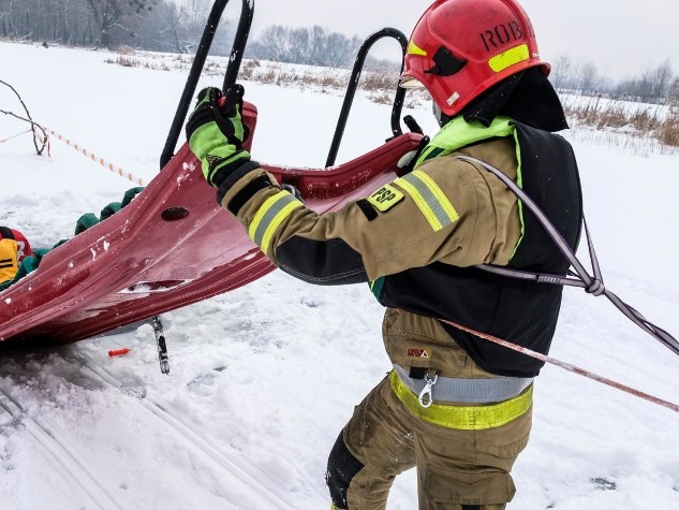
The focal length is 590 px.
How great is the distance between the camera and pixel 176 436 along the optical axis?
2935mm

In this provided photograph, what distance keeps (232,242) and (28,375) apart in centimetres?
173

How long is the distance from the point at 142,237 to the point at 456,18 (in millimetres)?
1272

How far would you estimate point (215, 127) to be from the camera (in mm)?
1619

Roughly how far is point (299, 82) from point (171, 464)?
2076cm

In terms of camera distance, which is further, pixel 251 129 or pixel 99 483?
pixel 99 483

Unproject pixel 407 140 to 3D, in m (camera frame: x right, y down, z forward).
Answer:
(0.26, -0.44, 2.30)

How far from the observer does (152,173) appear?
8.34m

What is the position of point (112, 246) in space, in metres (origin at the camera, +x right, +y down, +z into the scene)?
(-0.82, -0.03, 2.18)

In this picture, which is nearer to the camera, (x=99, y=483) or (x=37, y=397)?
(x=99, y=483)

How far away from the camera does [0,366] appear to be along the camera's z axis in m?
3.41

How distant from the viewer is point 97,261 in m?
2.28

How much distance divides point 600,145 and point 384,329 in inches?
380

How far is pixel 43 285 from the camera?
2.61 metres

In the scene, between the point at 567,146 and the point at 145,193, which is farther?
the point at 145,193

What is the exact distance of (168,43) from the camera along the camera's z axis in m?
76.4

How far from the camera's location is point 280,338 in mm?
3930

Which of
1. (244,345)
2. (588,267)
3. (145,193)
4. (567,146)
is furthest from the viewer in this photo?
(588,267)

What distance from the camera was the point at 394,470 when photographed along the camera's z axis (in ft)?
6.32

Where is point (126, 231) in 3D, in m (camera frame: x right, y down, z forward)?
(-0.74, -0.08, 2.12)

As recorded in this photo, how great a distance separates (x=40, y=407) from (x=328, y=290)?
7.34ft

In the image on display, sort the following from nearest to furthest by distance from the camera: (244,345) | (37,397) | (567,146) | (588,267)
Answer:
(567,146) < (37,397) < (244,345) < (588,267)

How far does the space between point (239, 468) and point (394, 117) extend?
5.76 ft
